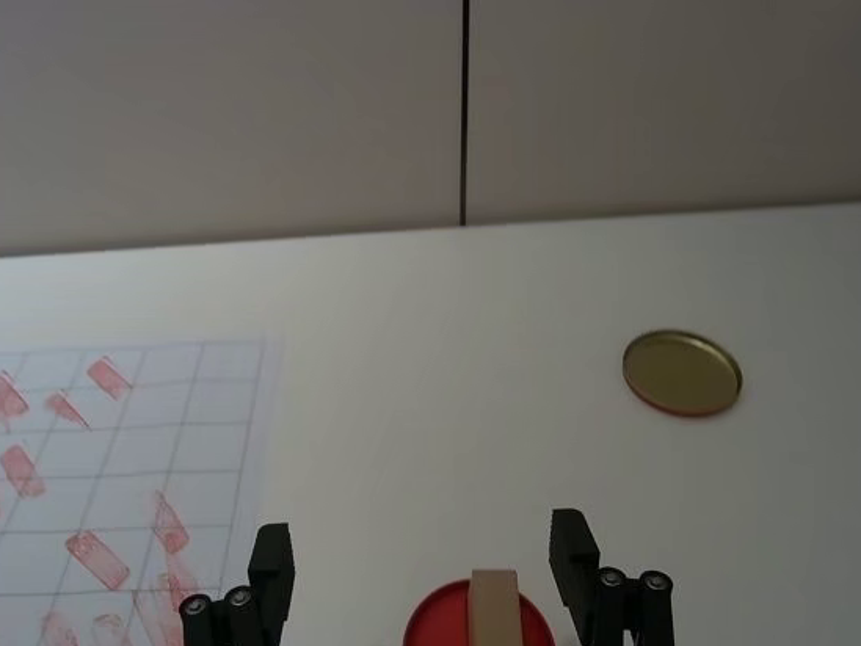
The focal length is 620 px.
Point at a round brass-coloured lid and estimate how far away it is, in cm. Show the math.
Pixel: (679, 372)
Edge pixels: (624, 373), (741, 373)
Size in the image = 741 − 624 = 117 px
Physical size ≈ 6.7 cm
Distance from the camera = focal length × physical size / size in the image = 620 × 6.7 / 117 = 35.5 cm
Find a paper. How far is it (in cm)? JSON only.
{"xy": [80, 482], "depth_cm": 33.3}
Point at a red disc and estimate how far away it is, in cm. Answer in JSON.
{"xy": [435, 635], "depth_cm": 26.9}
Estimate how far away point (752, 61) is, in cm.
39.2
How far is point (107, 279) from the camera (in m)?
0.438
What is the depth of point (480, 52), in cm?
38.1
